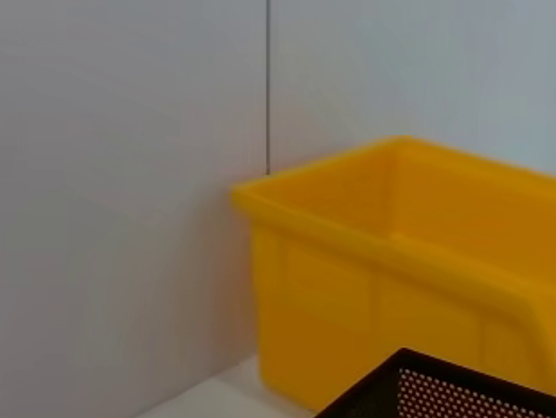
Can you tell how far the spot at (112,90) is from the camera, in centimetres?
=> 51.1 cm.
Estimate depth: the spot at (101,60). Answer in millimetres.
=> 502 mm.
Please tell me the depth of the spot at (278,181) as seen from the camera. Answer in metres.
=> 0.575 m.
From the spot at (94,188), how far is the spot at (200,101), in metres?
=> 0.076 m.
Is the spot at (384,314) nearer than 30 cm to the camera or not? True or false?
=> False.
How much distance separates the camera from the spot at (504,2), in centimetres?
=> 76.4 cm.
